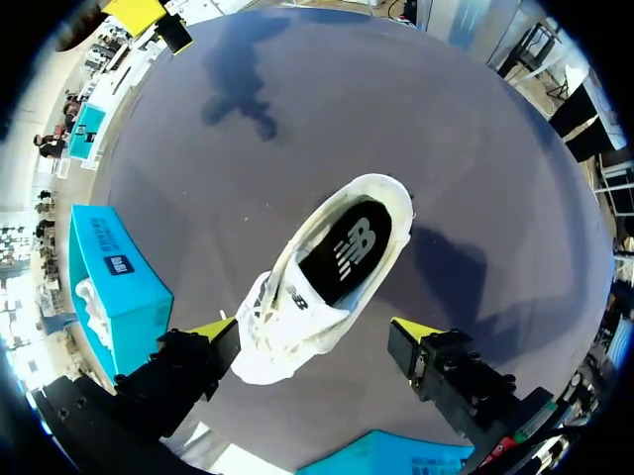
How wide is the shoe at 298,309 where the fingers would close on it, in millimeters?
71 millimeters.

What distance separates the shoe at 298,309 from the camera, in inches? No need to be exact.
5 inches.

